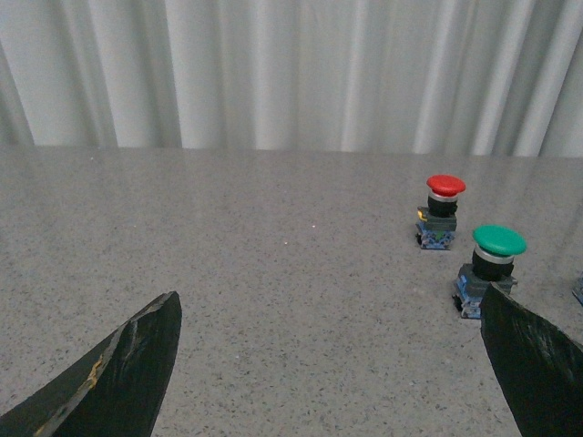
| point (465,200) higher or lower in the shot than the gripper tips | higher |
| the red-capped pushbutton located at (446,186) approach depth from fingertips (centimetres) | 26 |
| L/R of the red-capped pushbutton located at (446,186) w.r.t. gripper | right |
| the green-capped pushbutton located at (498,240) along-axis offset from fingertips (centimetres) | 16 |
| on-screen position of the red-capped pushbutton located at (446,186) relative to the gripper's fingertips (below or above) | above |
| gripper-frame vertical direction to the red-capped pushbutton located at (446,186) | down |
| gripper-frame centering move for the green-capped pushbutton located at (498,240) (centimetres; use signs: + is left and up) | (-15, -8) |
